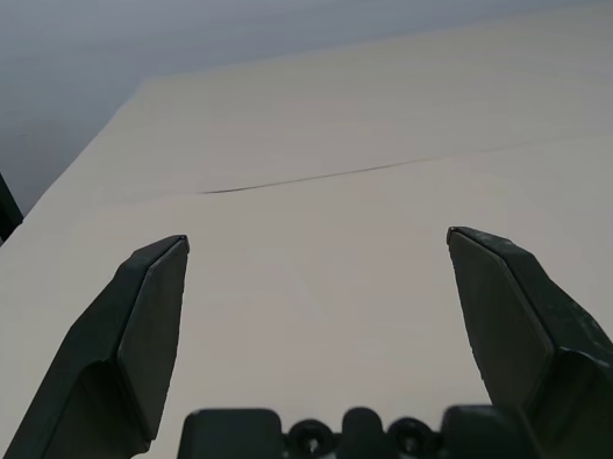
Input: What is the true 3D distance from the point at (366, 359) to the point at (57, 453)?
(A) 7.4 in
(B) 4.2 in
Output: A
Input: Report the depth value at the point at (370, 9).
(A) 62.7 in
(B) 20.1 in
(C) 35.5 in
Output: C
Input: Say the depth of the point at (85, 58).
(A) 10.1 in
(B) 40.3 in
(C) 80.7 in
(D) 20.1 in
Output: B
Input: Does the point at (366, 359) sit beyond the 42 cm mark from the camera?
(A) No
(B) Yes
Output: A
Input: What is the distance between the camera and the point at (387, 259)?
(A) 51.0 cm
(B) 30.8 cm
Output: B
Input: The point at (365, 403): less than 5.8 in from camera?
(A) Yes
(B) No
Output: B
